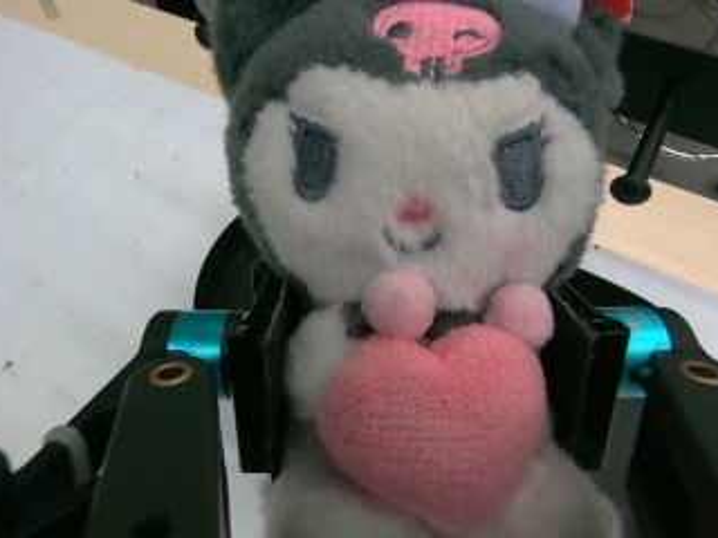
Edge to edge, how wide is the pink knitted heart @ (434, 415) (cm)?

2 centimeters wide.

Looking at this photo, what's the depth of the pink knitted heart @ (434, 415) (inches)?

Depth: 2 inches.

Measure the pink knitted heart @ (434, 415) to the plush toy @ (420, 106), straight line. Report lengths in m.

The distance is about 0.03 meters.

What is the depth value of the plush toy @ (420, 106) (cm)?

That's 5 centimeters.

